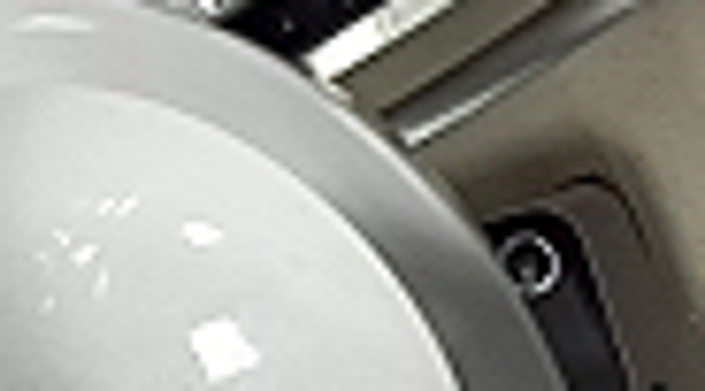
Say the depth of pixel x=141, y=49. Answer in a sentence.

From the viewpoint of this photo, pixel x=141, y=49 is 17.4 centimeters away.

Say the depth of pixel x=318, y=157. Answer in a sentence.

From the viewpoint of this photo, pixel x=318, y=157 is 16.8 centimeters away.

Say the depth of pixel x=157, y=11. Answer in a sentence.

From the viewpoint of this photo, pixel x=157, y=11 is 17.0 centimeters away.

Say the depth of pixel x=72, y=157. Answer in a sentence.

From the viewpoint of this photo, pixel x=72, y=157 is 19.8 centimeters away.

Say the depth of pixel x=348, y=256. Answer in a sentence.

From the viewpoint of this photo, pixel x=348, y=256 is 18.0 centimeters away.

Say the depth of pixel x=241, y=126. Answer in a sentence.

From the viewpoint of this photo, pixel x=241, y=126 is 17.5 centimeters away.

